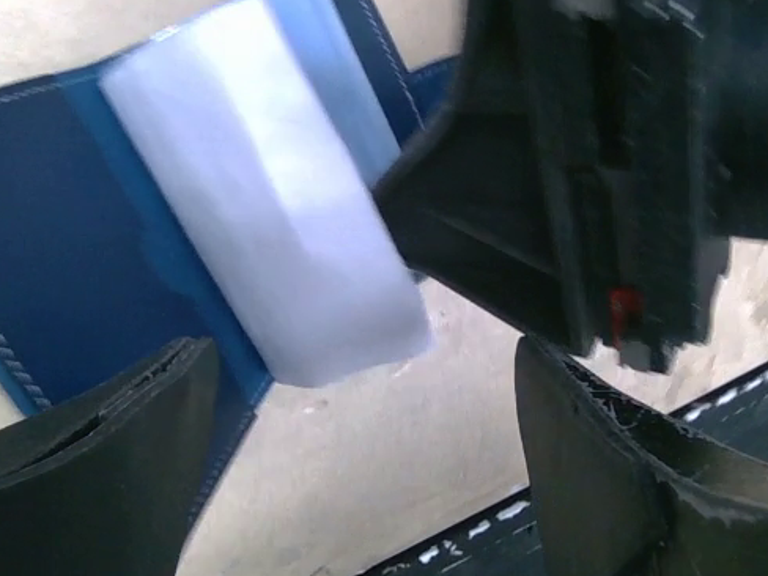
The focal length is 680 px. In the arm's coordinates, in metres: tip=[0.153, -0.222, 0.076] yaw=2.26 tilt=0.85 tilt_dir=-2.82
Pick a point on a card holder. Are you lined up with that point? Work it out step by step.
Card holder: pixel (2, 183)
Where the gripper would land if lowered vertically: (331, 332)
Offset right in the image: about -0.071 m
Offset up in the image: about 0.035 m
Image right, in the arm's axes = (cos(yaw), sin(yaw)) = (cos(2.26), sin(2.26)) = (-0.636, 0.772)
Image up, in the arm's axes = (-sin(yaw), cos(yaw)) = (-0.772, -0.636)
Move = offset right * image right + offset up * image up = -0.071 * (-0.636, 0.772) + 0.035 * (-0.772, -0.636) = (0.018, -0.077) m
New position = tip + move = (0.153, -0.222) + (0.018, -0.077) = (0.171, -0.299) m
Distance to move = sqrt(0.018^2 + (-0.077)^2) = 0.079 m
Lined up (within 0.02 m)? 0.079 >= 0.02, so no
